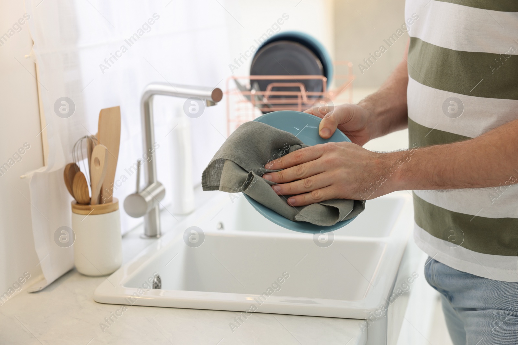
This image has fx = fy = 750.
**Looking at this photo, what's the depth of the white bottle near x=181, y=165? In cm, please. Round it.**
173 cm

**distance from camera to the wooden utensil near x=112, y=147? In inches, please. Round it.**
56 in

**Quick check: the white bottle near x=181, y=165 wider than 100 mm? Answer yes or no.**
No

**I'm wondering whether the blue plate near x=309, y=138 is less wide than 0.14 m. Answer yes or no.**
No

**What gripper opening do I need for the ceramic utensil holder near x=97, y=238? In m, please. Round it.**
0.09 m

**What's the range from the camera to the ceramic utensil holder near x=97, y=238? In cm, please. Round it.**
138 cm

